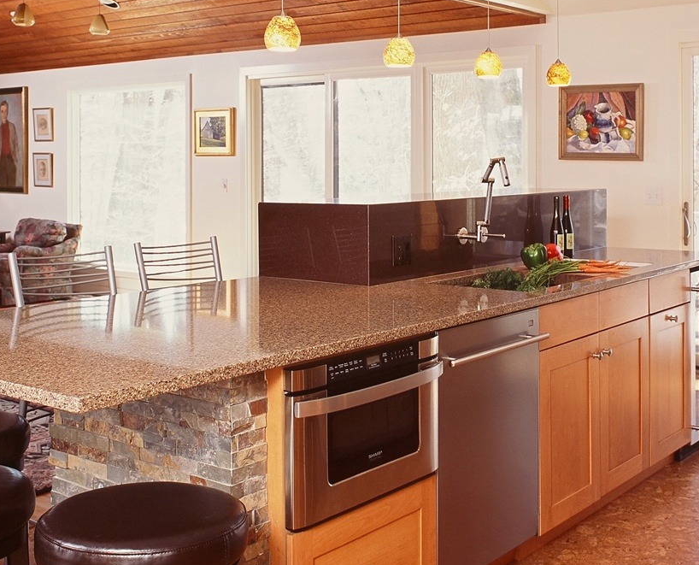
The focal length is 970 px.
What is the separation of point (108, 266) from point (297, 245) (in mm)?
729

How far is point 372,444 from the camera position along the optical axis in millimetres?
2604

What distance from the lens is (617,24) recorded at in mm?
6578

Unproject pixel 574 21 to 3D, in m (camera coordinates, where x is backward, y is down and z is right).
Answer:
(-6.81, -1.87, 1.61)

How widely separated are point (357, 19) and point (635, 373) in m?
4.54

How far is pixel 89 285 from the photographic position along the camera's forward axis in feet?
32.8

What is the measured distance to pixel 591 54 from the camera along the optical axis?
6.73 meters

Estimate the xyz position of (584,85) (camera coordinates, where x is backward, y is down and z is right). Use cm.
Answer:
(-677, -140, 168)

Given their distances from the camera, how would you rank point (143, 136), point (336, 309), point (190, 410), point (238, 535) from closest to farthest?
point (238, 535) < point (190, 410) < point (336, 309) < point (143, 136)

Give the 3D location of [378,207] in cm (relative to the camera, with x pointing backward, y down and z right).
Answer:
(-355, -28, 11)

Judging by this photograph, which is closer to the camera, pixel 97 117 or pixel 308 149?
pixel 308 149

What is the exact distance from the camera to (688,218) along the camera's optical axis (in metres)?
6.39

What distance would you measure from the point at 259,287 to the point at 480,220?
1064 mm

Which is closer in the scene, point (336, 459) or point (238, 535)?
point (238, 535)

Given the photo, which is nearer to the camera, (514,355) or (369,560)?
(369,560)

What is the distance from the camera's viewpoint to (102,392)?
194cm

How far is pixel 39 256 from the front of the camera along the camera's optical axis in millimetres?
9226

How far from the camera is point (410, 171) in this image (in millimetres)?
8005

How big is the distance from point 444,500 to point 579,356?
36.0 inches

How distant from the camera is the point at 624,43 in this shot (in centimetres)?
657

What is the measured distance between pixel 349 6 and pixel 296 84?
5.13ft

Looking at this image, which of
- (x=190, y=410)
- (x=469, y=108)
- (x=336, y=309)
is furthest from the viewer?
(x=469, y=108)

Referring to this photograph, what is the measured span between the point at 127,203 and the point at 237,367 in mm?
8653
